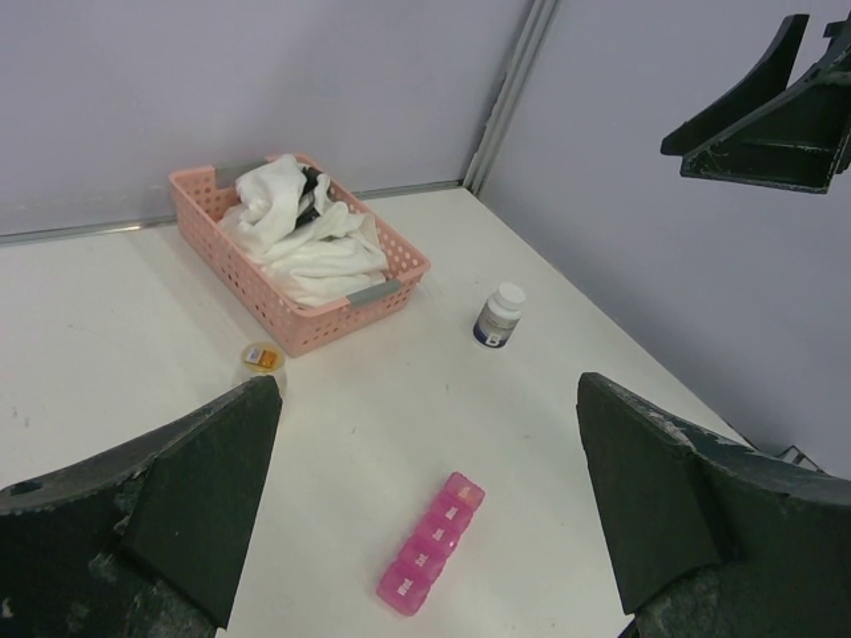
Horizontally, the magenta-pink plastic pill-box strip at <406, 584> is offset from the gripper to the left.
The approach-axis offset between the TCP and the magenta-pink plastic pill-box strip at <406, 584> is 24 millimetres.
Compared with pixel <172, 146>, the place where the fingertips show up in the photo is lower.
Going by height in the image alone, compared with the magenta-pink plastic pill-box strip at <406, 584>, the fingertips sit higher.
